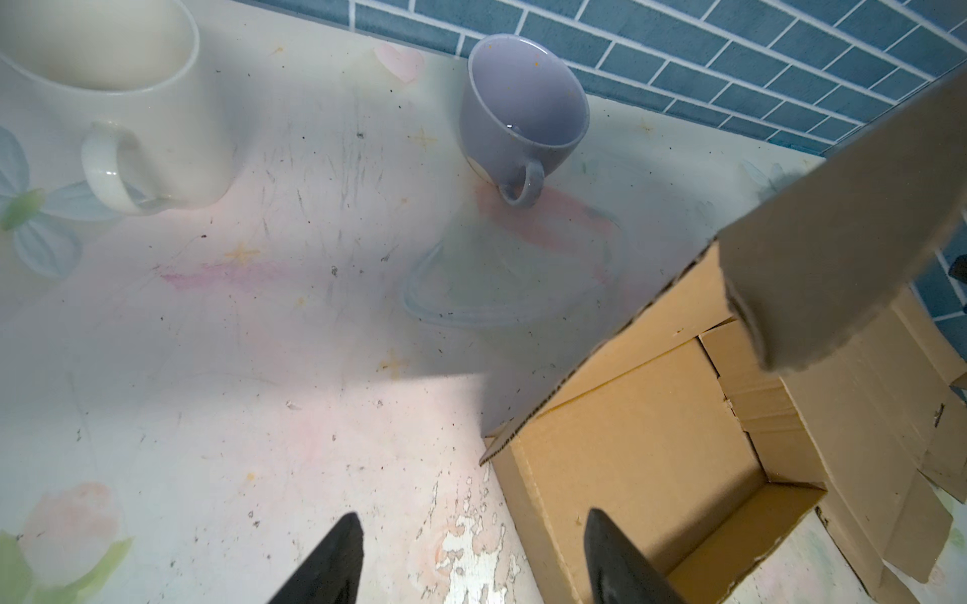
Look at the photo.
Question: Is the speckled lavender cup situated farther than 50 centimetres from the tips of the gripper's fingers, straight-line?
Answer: Nope.

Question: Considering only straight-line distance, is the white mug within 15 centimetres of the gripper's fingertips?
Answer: Nope.

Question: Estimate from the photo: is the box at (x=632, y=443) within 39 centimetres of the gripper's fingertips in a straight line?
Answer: Yep.

